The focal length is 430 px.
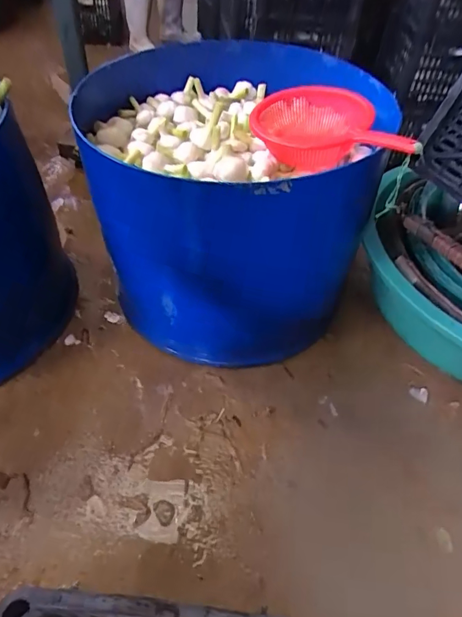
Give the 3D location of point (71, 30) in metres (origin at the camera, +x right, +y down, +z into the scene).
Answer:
(-0.430, -0.747, 1.152)

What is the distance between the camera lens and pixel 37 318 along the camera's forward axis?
1002 millimetres

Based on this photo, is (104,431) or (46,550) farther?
(104,431)

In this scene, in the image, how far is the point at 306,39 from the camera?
1.328 m

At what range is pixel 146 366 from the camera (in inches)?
38.45

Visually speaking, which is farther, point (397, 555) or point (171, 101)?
point (171, 101)

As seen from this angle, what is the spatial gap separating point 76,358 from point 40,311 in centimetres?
14.4

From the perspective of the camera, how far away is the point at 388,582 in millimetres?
701

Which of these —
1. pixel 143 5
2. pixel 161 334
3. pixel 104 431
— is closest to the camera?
pixel 104 431

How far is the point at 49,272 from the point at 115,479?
0.503 m

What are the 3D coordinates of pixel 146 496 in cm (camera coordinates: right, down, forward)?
(-14.9, 33.2, 75.7)

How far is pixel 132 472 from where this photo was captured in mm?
785

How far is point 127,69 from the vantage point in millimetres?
998

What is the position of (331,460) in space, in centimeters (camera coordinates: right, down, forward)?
(19.6, 29.4, 82.8)

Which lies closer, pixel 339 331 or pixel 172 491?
pixel 172 491

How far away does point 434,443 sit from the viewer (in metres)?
0.866

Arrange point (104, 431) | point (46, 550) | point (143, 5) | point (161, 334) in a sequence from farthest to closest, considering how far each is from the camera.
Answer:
point (143, 5) > point (161, 334) > point (104, 431) > point (46, 550)

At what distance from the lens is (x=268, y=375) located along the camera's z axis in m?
0.942

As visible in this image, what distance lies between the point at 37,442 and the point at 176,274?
1.414ft

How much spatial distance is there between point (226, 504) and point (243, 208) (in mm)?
516

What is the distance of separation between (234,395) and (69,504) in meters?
0.368

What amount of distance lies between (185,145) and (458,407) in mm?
800

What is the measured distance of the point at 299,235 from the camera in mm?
721
